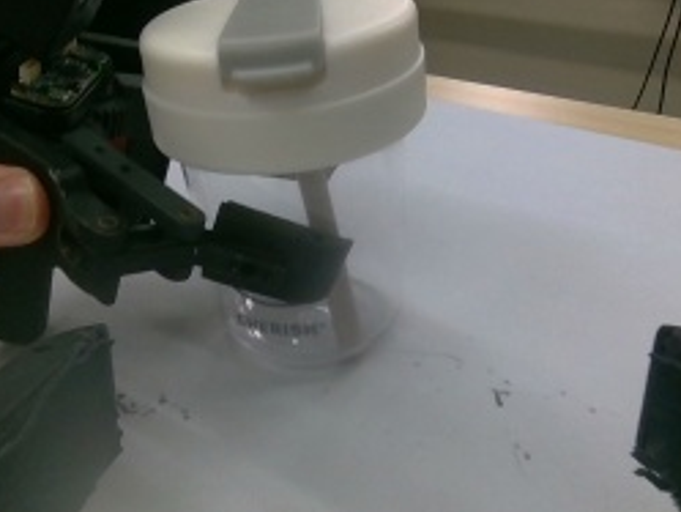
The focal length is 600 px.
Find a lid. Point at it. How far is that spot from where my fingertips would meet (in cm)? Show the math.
Where the fingertips would meet: at (368, 357), depth ≈ 11.2 cm
Lid: at (285, 64), depth ≈ 13.6 cm
Ahead = object depth − fingertip depth = 13.6 − 11.2 = 2.4 cm
Right of the fingertips ≈ -1.7 cm
Down from the fingertips ≈ -6.5 cm
Total distance = √(ahead² + right² + down²) = √(2.4² + (-1.7)² + (-6.5)²) = 7.1 cm
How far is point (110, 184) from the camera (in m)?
0.155
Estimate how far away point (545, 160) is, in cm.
33.1
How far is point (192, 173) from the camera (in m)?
0.163
